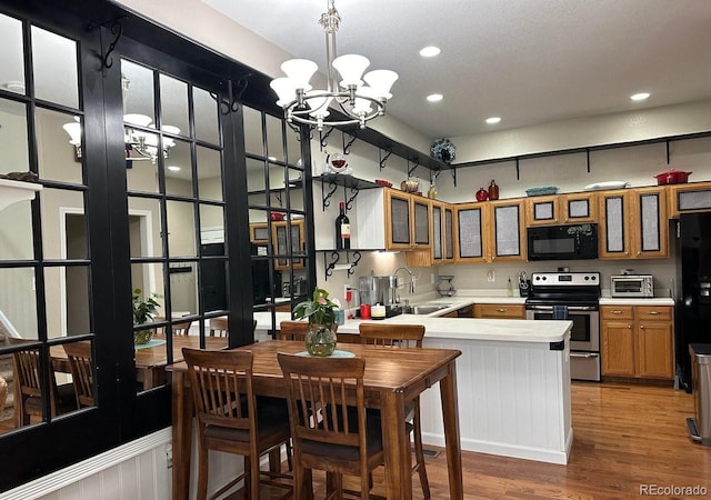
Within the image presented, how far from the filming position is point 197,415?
8.11 ft

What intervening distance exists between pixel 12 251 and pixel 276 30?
2206 mm

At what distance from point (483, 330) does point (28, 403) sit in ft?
8.68

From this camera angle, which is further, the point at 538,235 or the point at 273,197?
the point at 538,235

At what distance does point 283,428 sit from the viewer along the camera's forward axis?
252 cm

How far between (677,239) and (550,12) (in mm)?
3421

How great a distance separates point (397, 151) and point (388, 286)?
58.9 inches

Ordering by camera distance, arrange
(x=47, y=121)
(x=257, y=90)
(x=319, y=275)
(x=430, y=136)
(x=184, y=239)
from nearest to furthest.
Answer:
(x=47, y=121) → (x=184, y=239) → (x=257, y=90) → (x=319, y=275) → (x=430, y=136)

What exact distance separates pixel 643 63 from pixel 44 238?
4.50 metres

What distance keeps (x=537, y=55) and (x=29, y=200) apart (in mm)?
3564

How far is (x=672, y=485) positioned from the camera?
2951 mm

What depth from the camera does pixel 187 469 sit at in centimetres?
257

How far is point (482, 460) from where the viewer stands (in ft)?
11.2

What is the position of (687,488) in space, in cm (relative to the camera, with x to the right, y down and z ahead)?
(191, 137, 291)

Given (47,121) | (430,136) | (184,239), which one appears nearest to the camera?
(47,121)

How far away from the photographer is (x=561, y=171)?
6.16 meters

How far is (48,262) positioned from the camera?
2.10 m

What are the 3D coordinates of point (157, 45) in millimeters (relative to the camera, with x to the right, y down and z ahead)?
(-1012, -1046, 2582)

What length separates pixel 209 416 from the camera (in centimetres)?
244

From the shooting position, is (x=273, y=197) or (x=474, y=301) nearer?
(x=273, y=197)

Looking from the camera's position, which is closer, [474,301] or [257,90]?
[257,90]

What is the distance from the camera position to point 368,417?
254cm

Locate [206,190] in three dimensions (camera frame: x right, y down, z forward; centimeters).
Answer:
(-88, -35, 296)
